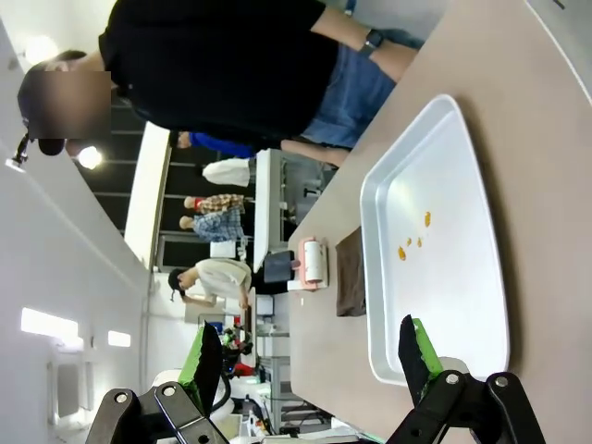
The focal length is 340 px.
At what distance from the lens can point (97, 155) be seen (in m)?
5.056

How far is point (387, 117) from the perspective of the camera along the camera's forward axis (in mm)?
583

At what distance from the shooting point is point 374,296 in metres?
0.554

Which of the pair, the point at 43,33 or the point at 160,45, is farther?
the point at 43,33

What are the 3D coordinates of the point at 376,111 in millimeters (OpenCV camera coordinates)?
(194, -288, 777)

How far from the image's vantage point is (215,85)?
2.254 feet

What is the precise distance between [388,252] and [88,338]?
3690mm

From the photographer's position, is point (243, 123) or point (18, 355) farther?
point (18, 355)

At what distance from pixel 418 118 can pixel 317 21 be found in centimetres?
34.6

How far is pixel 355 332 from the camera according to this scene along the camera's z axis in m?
0.669

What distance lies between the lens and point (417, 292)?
46.1cm

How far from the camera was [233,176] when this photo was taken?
6130 mm

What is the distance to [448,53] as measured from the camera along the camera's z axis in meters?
0.391

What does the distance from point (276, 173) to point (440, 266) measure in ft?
6.607

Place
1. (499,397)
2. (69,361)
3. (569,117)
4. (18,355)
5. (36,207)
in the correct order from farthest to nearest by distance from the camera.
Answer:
(69,361)
(36,207)
(18,355)
(569,117)
(499,397)

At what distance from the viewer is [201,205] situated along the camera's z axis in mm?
4834

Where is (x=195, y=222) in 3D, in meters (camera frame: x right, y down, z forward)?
(-1.380, -0.093, 4.486)

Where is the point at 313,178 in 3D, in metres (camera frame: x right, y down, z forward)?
(0.130, -0.403, 2.639)

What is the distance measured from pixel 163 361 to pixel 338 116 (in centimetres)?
601.9

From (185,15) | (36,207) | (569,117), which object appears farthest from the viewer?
(36,207)

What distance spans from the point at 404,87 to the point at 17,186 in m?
2.570

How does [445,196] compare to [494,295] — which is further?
[445,196]

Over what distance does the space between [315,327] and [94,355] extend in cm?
346.6
